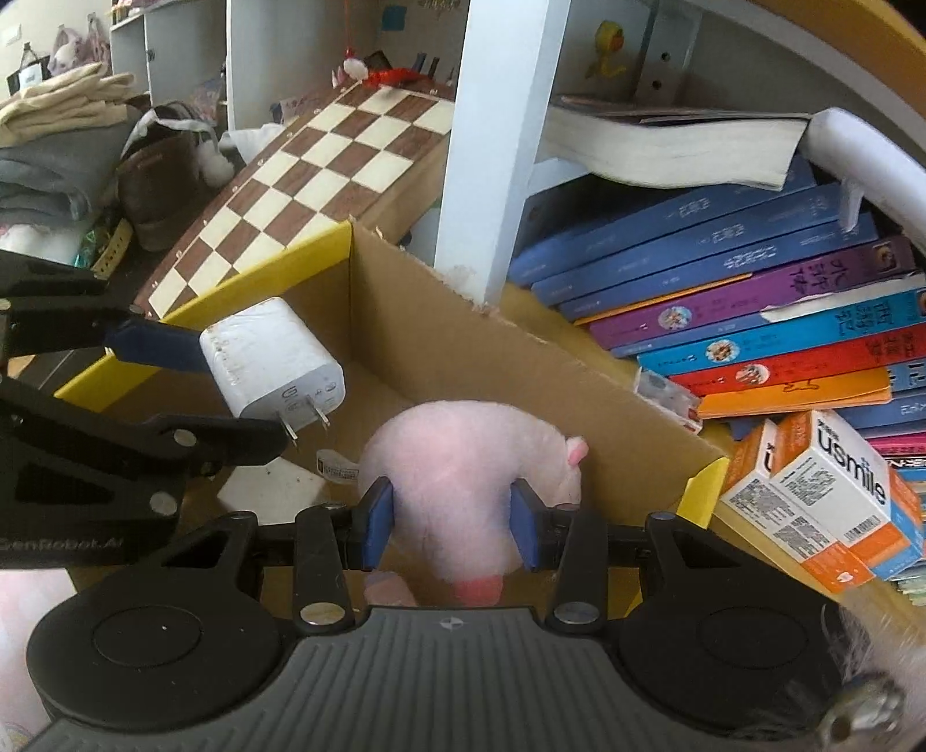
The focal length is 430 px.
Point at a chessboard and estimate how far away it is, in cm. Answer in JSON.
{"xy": [313, 168], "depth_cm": 27.0}
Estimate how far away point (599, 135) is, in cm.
18.2
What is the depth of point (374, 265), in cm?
24.1
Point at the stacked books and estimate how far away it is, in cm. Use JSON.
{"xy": [753, 278], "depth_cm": 20.6}
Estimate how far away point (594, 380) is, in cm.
18.7
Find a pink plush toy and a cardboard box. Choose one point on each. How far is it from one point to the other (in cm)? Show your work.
Pink plush toy: at (463, 457), depth ≈ 13.1 cm
Cardboard box: at (463, 330), depth ≈ 22.3 cm
Difference across the image ≈ 5.1 cm
Depth difference = 22.3 - 13.1 = 9.2 cm
Straight-line distance = √(difference across the image² + depth difference²) = √(5.1² + 9.2²) = 10.5 cm
